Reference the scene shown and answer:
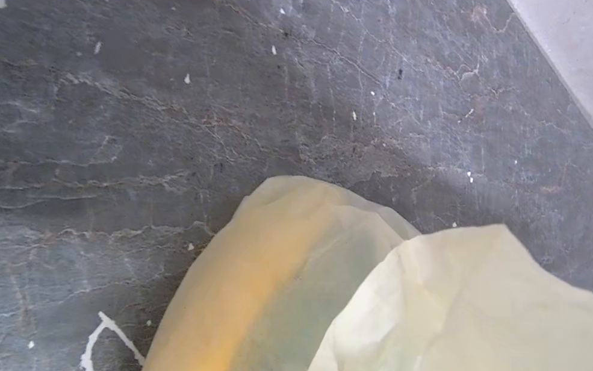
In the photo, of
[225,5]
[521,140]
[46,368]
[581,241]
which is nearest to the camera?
[46,368]

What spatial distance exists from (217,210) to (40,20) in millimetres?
105

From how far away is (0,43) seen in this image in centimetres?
17.5

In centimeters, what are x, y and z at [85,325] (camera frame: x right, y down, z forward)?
(-8.8, 5.7, 18.6)

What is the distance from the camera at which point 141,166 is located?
0.203 metres

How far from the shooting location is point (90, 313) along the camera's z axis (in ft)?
0.615

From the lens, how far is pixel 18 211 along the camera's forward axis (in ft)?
0.576

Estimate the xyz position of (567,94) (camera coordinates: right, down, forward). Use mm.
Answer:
(409, -128, 559)

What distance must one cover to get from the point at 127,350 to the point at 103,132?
0.304 ft

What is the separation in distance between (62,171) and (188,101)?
64 millimetres

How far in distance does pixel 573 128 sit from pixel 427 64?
0.383 metres

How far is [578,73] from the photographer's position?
56.5 cm

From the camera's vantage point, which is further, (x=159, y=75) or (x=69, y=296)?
(x=159, y=75)

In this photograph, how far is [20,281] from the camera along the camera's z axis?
0.573ft

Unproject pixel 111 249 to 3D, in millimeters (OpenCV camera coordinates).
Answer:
(-80, 27, 194)

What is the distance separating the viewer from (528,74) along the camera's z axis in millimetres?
475

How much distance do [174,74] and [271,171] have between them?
0.229 ft

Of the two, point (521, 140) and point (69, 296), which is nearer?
point (69, 296)

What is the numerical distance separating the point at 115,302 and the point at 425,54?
290 mm

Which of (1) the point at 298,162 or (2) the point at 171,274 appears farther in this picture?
(1) the point at 298,162

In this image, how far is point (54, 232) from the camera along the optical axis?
0.182m

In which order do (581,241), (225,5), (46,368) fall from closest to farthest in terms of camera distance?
(46,368)
(225,5)
(581,241)

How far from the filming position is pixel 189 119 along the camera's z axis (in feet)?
0.712
